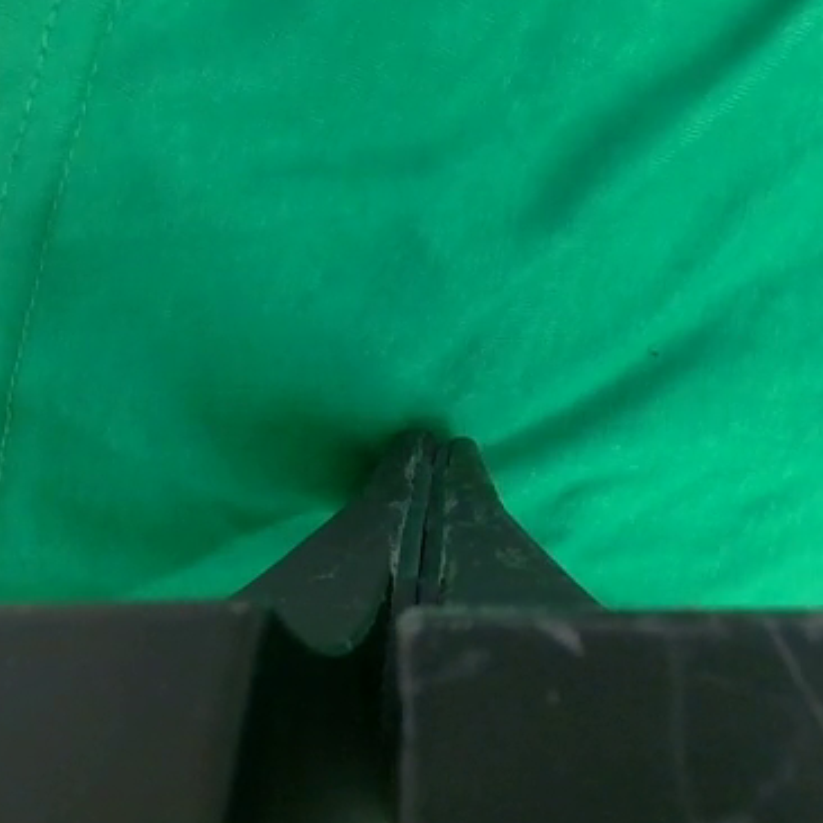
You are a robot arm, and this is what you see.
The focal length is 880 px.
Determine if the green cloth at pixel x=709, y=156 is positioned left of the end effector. nope
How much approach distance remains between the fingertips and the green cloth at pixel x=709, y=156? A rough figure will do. 3 cm along the approach axis.
